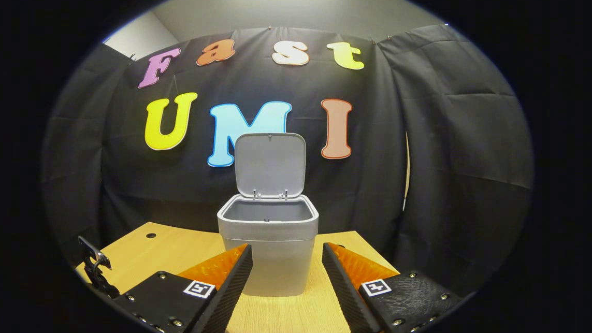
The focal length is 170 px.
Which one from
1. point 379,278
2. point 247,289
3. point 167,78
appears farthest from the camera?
point 167,78

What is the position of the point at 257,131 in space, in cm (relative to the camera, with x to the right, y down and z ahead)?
(-15.0, -15.8, 61.9)

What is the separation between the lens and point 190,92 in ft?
1.887

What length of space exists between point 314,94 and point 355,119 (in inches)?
8.90

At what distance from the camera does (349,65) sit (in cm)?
67.1

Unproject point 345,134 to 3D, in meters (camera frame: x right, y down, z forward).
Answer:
(0.222, -0.164, 0.699)

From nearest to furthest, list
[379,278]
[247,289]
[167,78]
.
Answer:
[379,278]
[247,289]
[167,78]

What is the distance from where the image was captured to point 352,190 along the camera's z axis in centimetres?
74.7

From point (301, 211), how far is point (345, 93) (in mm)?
615

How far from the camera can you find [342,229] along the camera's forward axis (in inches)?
29.79

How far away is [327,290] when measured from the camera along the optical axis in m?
0.312

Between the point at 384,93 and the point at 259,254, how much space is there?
2.977 ft

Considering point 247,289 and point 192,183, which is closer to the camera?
point 247,289

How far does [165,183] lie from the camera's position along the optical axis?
0.587 meters

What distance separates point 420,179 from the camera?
0.577m

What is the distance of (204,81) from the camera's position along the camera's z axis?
58.7 cm

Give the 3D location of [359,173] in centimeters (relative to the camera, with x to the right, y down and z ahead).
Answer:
(30.1, 3.3, 74.3)

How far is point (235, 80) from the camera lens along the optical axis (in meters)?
0.609

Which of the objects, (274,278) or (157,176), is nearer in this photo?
(274,278)

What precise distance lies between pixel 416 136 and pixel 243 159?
28.58 inches

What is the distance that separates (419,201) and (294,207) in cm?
57.3

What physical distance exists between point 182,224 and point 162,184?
0.247 metres
